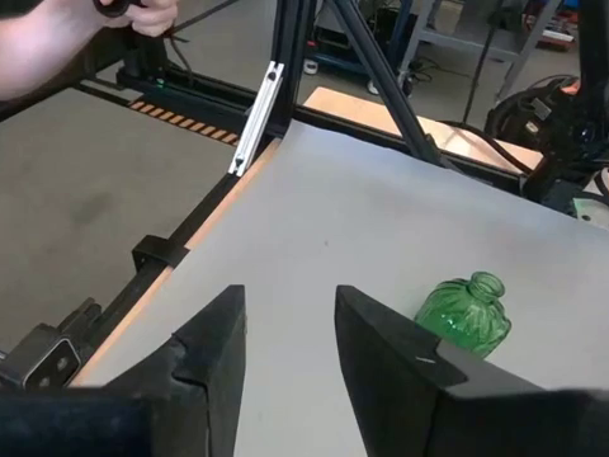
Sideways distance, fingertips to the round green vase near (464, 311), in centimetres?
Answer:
right by 16.1 centimetres
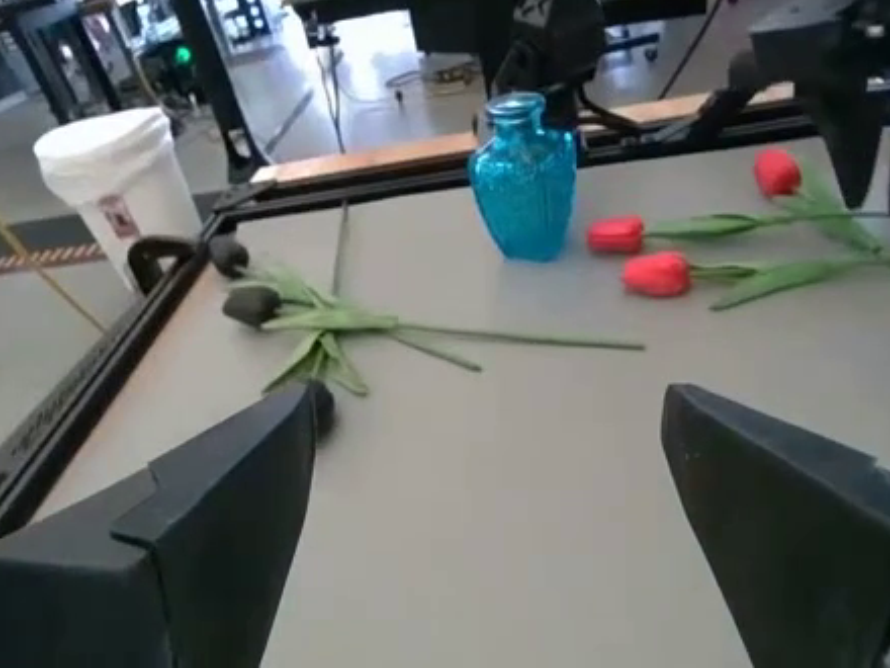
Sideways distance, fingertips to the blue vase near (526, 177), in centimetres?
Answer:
right by 5.7 centimetres
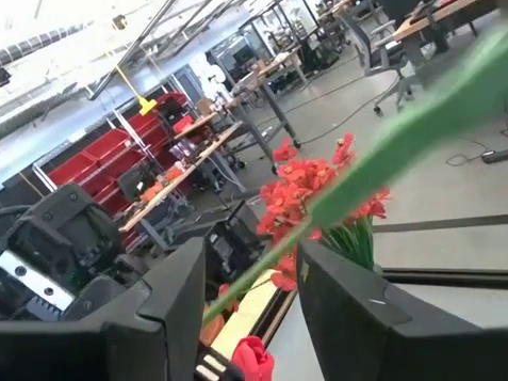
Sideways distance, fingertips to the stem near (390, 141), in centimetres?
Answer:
right by 4.0 centimetres
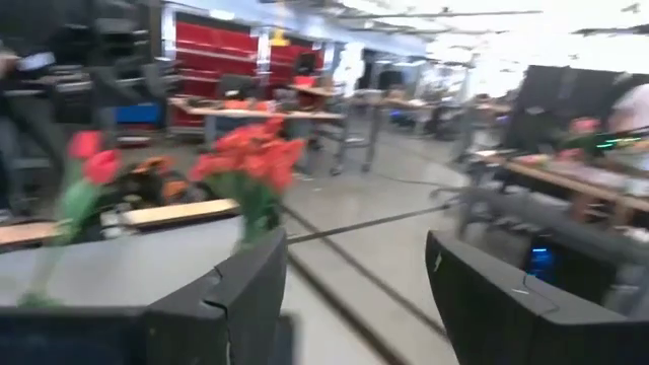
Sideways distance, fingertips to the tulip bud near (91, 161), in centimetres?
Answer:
left by 29.6 centimetres
